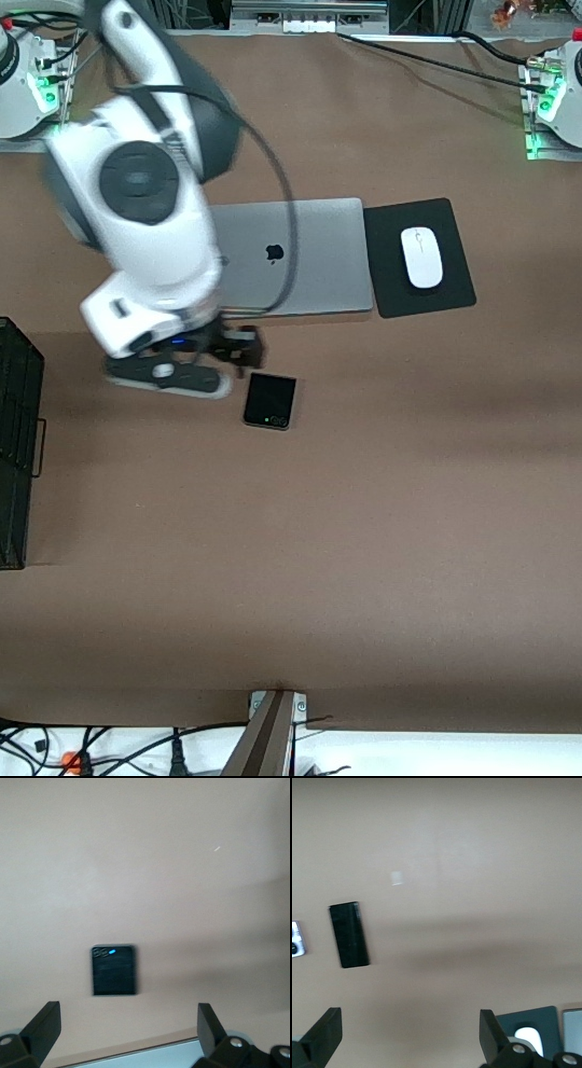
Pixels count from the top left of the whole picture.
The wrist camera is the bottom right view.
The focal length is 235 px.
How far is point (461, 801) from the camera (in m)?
0.497
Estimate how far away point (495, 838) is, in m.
0.506
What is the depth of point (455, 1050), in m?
0.604
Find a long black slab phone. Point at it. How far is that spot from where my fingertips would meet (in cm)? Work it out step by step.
Where the fingertips would meet: at (411, 1014), depth ≈ 16.4 cm
Long black slab phone: at (348, 935), depth ≈ 56.3 cm
Forward = object depth - fingertip depth = 56.3 - 16.4 = 39.9 cm
Right of the fingertips ≈ -17.5 cm
Down from the fingertips ≈ -3.7 cm
Distance = sqrt(forward^2 + right^2 + down^2) = sqrt(39.9^2 + (-17.5)^2 + (-3.7)^2) = 43.7 cm
